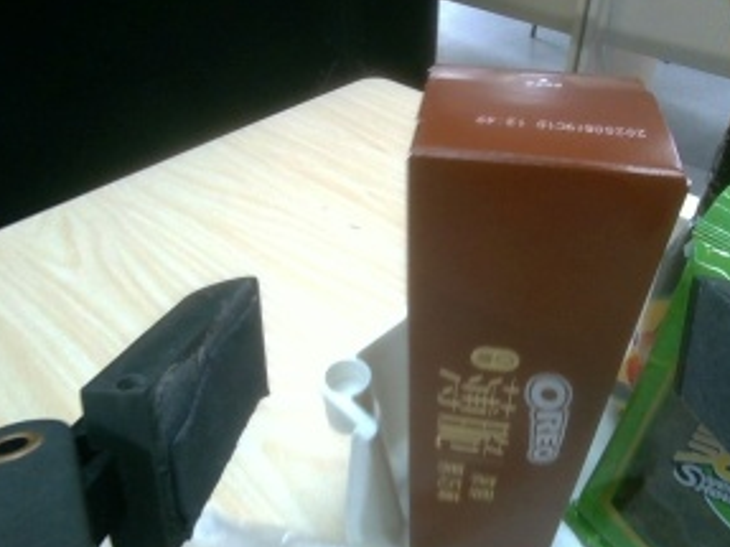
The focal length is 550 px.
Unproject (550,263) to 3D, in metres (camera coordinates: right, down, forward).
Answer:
(0.039, -0.002, 0.113)

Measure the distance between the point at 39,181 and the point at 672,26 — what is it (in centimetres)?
147.0

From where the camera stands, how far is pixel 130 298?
359 mm

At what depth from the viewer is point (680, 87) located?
2019 mm

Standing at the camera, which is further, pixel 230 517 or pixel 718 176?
pixel 230 517

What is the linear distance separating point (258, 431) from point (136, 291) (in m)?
0.140

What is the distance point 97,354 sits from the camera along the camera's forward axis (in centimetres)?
32.6

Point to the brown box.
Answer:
(537, 309)

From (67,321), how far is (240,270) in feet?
0.339

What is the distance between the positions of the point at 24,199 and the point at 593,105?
3.646 ft

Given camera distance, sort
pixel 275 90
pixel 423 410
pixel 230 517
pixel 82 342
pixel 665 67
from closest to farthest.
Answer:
pixel 423 410
pixel 230 517
pixel 82 342
pixel 275 90
pixel 665 67

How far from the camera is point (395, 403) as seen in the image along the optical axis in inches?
9.32

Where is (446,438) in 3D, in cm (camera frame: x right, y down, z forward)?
(2.4, 4.8, 16.0)

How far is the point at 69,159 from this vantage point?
1.045 meters

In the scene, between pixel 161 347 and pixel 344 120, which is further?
pixel 344 120

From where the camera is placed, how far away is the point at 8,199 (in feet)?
3.289

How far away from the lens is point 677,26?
132.5cm

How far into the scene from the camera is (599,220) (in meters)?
0.104
